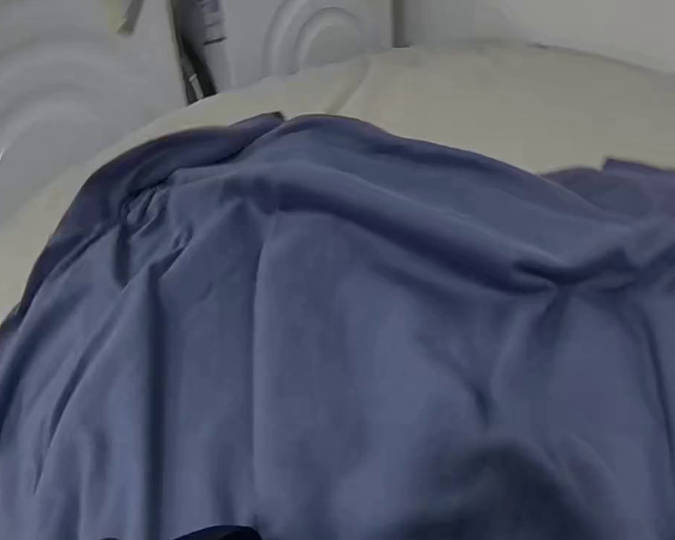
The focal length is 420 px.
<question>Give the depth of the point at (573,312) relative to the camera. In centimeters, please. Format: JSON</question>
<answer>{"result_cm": 14.5}</answer>
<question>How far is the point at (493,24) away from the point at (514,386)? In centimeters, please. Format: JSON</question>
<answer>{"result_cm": 118.9}</answer>
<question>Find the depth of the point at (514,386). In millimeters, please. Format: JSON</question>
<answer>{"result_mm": 130}</answer>
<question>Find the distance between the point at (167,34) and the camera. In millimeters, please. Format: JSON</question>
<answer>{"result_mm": 629}</answer>
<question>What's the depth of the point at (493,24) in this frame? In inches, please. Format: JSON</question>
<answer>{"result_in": 39.5}</answer>
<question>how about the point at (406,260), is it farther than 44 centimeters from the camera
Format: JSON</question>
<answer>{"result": false}</answer>
